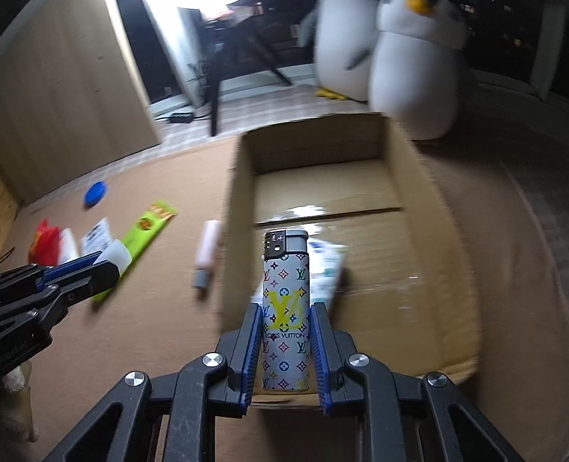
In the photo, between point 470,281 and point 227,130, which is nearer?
point 470,281

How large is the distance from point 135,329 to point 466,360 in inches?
11.97

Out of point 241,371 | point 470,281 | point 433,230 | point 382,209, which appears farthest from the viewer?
point 382,209

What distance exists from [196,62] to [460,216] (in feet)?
1.623

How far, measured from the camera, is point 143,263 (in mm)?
278

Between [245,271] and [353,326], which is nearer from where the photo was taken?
[353,326]

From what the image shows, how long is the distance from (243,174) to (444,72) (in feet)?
0.839

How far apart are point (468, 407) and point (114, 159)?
59.3cm

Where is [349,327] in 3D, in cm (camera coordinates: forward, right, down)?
(19.6, 5.3, 7.8)

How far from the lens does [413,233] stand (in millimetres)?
229

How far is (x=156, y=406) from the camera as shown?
0.196ft

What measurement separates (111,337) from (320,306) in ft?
0.846

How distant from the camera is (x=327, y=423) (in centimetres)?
16.1

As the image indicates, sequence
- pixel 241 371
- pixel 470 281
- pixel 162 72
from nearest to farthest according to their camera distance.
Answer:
pixel 241 371, pixel 470 281, pixel 162 72

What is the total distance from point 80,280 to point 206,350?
0.132m

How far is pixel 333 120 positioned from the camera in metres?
0.261

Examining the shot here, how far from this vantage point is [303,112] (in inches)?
15.39

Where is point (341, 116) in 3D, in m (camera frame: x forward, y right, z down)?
(0.257, 0.061, -0.124)

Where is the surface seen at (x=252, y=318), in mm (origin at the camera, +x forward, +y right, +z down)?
(106, -14, 37)

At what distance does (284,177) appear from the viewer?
30.1 centimetres

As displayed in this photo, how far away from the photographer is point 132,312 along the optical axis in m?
0.244

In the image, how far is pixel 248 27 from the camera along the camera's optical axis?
1.140 feet

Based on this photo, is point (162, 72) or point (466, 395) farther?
point (162, 72)
